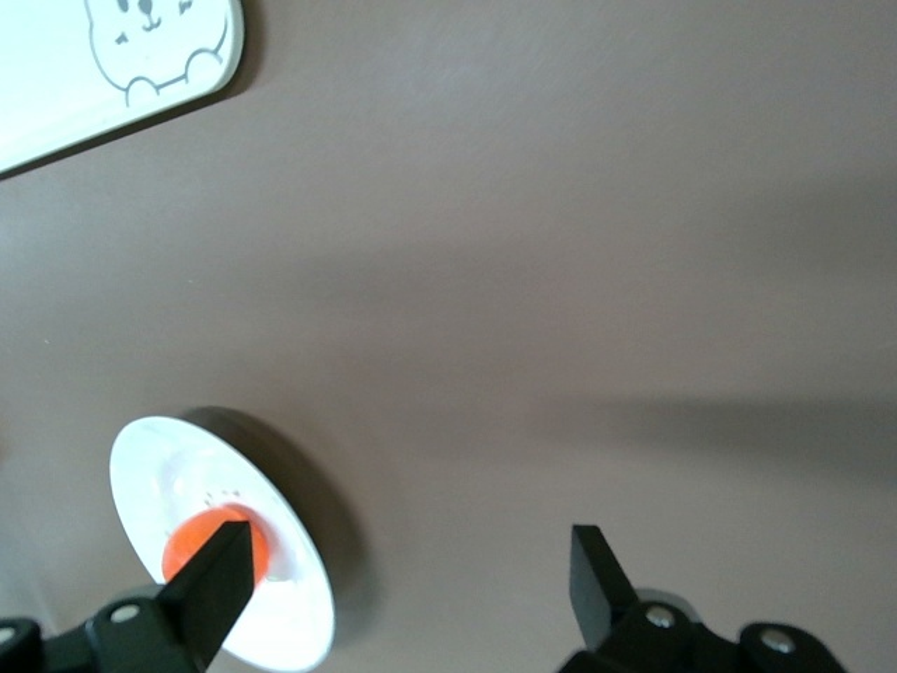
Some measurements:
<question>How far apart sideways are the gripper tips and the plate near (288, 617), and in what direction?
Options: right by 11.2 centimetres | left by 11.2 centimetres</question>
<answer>left by 11.2 centimetres</answer>
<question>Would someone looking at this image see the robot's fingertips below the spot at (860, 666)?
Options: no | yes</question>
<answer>no</answer>
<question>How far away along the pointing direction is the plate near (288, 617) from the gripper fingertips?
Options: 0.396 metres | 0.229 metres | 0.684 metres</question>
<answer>0.229 metres</answer>
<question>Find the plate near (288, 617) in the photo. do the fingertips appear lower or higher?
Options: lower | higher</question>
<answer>higher</answer>
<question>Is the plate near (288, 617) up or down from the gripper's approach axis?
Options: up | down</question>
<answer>down</answer>
